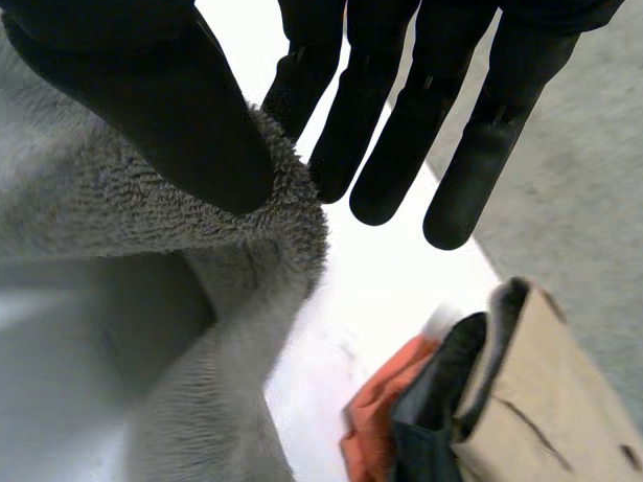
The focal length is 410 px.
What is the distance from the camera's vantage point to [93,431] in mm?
204

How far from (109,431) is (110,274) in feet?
0.28

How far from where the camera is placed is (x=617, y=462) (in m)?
0.26

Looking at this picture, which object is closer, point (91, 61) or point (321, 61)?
point (91, 61)

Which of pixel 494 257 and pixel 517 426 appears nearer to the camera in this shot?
pixel 517 426

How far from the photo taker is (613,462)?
25.2cm

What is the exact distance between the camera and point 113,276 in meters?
0.24

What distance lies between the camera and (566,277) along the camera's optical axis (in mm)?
599

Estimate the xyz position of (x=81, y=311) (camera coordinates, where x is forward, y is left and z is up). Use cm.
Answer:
(22.4, 13.2, -3.8)

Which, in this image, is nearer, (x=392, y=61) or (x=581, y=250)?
(x=392, y=61)

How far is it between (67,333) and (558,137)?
59.1 centimetres

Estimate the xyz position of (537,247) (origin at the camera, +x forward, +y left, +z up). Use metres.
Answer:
(0.606, -0.320, -0.009)

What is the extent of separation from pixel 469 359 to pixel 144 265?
264 millimetres

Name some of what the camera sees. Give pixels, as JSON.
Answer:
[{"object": "towel", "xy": [94, 217]}]

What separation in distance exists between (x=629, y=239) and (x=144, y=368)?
0.60 m

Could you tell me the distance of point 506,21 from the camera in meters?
0.10

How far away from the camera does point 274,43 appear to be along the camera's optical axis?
0.49 meters

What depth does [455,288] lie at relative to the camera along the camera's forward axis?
53.0 centimetres
